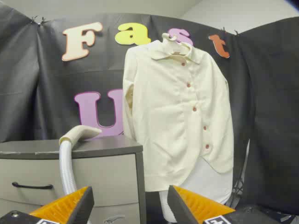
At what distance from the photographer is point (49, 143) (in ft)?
1.31

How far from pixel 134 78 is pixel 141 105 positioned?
0.367ft

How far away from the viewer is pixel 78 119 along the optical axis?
0.76 meters

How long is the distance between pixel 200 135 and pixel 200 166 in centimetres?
12.4

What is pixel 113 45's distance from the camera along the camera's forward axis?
2.657 feet

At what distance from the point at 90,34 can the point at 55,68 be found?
0.32 meters

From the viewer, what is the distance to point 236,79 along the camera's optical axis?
101.8cm

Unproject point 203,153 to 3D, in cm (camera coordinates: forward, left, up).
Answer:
(48.3, -19.0, -16.2)

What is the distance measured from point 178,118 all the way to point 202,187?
0.30 metres

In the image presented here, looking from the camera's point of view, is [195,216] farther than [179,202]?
No

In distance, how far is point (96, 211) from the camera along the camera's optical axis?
265 mm

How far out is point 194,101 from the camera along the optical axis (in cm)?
51.5

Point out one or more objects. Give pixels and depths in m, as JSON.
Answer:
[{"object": "grey drawer cabinet", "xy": [54, 172], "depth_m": 0.241}, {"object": "cream button-up shirt", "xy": [181, 108], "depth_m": 0.497}, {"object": "black handle", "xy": [32, 186], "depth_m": 0.218}]

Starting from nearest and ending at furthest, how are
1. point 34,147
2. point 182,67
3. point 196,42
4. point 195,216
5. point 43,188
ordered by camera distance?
1. point 195,216
2. point 43,188
3. point 34,147
4. point 182,67
5. point 196,42

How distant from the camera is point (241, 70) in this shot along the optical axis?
3.348ft

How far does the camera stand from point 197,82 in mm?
544

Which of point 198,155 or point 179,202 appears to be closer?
point 179,202

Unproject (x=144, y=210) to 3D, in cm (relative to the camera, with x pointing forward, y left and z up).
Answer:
(29.9, 0.4, -27.6)
